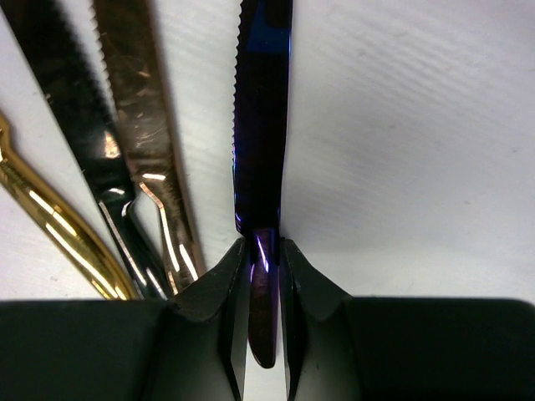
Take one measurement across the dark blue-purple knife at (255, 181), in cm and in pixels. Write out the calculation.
True size: about 1.8 cm
Opposite edges: (234, 181), (281, 183)
Size in pixels = sqrt((281 - 234)^2 + (183 - 181)^2) = 47 px
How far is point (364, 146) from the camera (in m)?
0.120
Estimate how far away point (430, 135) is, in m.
0.117
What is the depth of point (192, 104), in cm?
11.4
